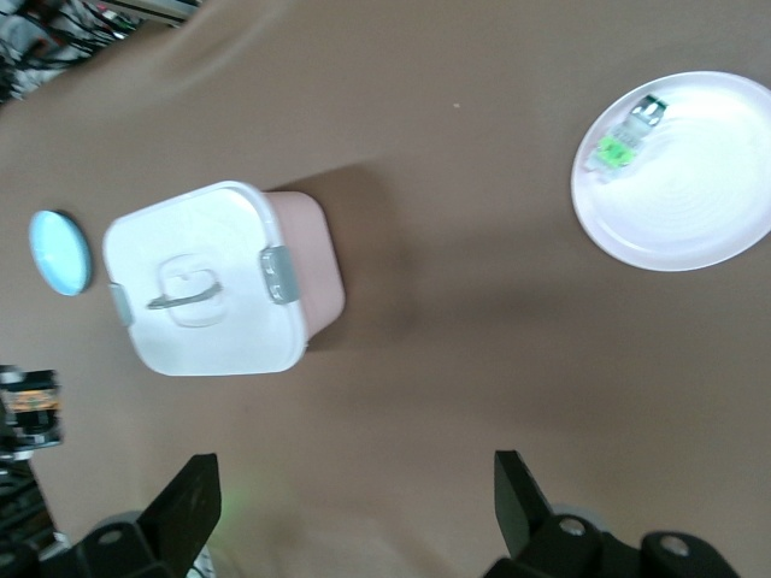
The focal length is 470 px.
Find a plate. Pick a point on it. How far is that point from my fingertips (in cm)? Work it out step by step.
Where the fingertips would meet: at (357, 460), depth ~ 16.4 cm
Plate: at (687, 207), depth ~ 45.5 cm
Forward = object depth - fingertip depth = 45.5 - 16.4 = 29.1 cm
Right of the fingertips ~ 30.5 cm
Down from the fingertips ~ -14.2 cm
Distance = sqrt(forward**2 + right**2 + down**2) = sqrt(29.1**2 + 30.5**2 + (-14.2)**2) = 44.5 cm
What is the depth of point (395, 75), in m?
0.565
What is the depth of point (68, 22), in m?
0.795
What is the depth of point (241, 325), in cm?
58.2
